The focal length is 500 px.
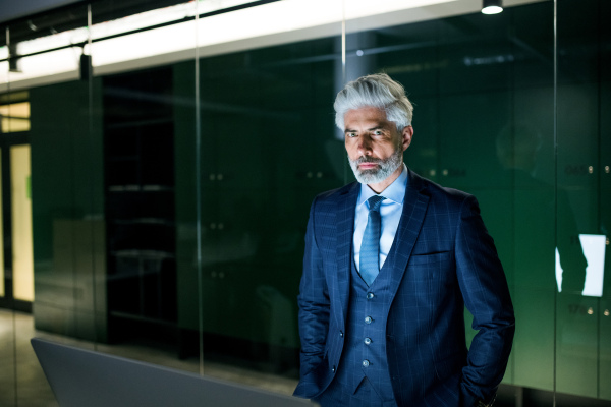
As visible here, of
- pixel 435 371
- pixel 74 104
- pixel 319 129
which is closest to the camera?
pixel 435 371

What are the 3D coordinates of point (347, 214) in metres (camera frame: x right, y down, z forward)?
(0.14, 0.04, 1.65)

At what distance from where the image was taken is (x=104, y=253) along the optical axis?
13.1 feet

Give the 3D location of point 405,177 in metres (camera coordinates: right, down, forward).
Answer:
(0.33, -0.09, 1.64)

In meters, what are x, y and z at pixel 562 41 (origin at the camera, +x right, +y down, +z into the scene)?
(1.21, -0.76, 2.36)

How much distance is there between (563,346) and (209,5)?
9.66 ft

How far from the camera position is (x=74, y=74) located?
395 cm

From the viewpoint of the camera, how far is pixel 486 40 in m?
2.52

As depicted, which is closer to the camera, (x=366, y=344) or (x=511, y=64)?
(x=366, y=344)

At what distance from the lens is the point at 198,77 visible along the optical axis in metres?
3.56

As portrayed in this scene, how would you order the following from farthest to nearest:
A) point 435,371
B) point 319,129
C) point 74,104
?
point 74,104 → point 319,129 → point 435,371

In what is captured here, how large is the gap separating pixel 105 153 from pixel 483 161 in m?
2.82

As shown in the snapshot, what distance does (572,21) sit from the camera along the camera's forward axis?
2334mm

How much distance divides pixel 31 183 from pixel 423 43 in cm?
324

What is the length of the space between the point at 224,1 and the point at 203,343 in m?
2.39

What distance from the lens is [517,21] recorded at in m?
2.44

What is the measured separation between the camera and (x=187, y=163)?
3.72 metres

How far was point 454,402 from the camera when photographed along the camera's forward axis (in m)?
1.46

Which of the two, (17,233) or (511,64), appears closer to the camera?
(511,64)

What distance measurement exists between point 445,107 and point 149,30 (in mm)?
2270

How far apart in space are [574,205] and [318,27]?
1744mm

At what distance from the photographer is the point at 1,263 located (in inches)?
165
